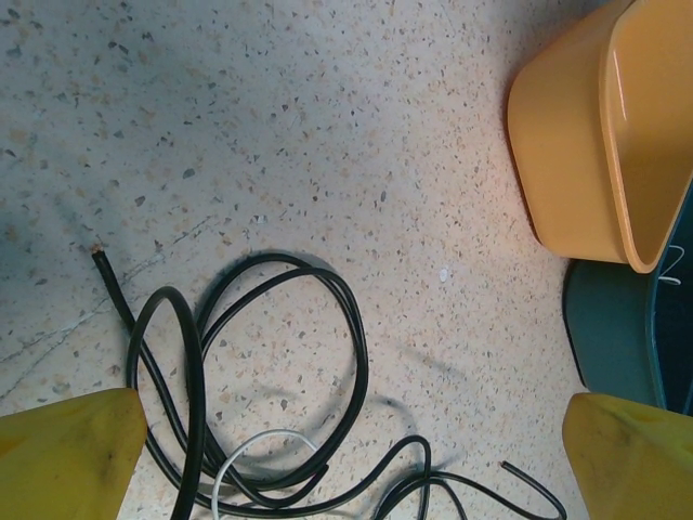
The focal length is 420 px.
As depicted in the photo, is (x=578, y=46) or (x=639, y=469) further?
(x=578, y=46)

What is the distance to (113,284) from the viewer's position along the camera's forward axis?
12.7 centimetres

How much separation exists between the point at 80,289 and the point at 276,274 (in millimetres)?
67

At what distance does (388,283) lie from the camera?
20.9 cm

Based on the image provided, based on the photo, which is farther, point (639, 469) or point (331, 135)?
point (331, 135)

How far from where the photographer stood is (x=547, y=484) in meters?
0.34

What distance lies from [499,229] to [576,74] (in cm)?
9.8

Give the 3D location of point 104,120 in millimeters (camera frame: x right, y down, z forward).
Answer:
(-73, -42, 126)

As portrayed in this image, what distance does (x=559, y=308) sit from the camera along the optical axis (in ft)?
1.13

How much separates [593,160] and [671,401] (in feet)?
0.87

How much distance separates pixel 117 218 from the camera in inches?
5.09

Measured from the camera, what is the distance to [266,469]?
16.6 cm

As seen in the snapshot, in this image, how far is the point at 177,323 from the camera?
142mm

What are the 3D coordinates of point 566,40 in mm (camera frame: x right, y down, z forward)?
(143, -142, 270)

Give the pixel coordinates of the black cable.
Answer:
(271, 368)

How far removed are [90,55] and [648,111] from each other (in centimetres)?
46.4

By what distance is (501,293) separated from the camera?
0.924 feet
